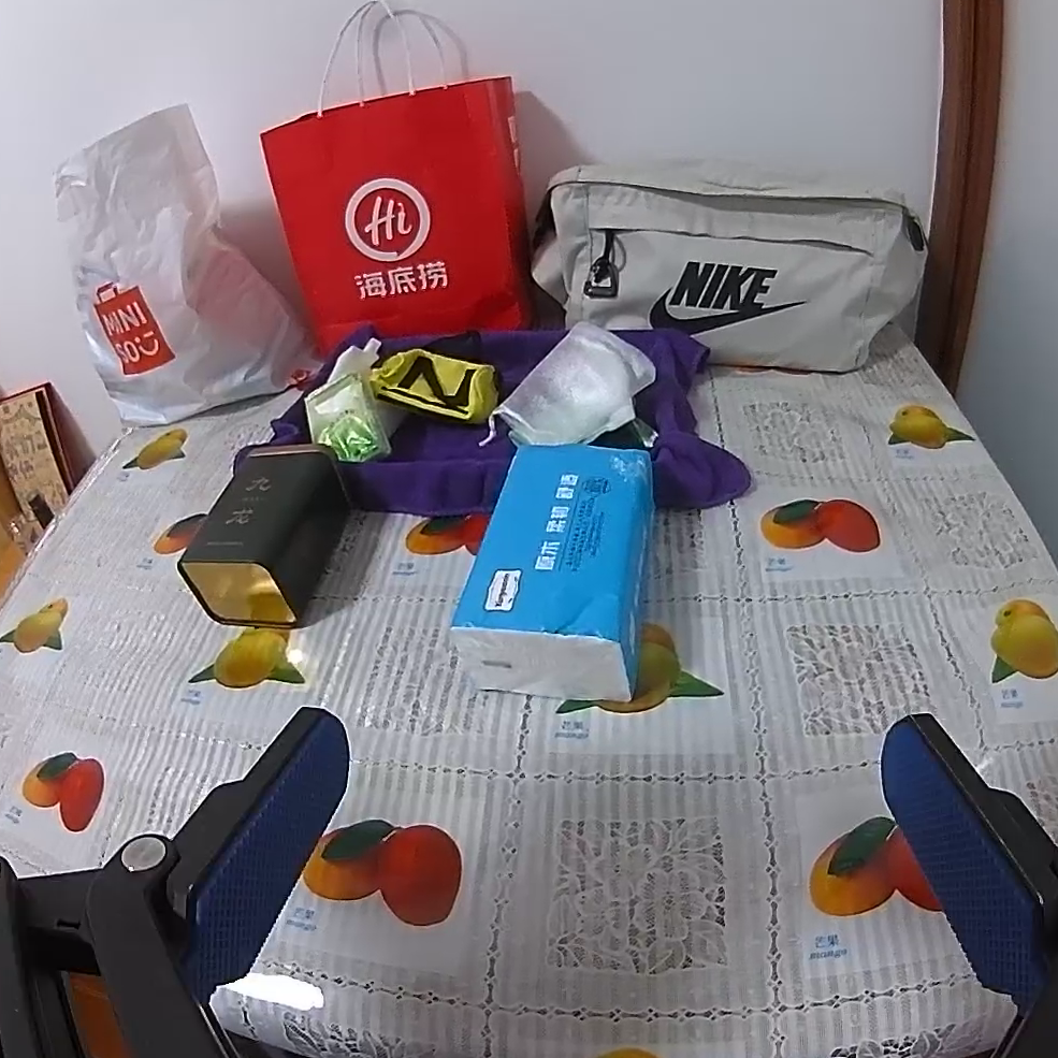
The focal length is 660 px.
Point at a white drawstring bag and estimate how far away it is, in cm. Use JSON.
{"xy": [187, 330], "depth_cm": 52.1}
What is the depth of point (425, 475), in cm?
45.3
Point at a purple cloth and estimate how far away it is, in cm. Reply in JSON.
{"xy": [438, 470], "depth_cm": 45.0}
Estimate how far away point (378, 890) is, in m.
0.269
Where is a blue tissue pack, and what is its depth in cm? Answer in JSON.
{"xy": [546, 616], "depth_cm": 32.2}
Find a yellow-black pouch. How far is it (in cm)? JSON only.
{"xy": [432, 382], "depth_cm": 54.5}
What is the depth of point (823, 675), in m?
0.349
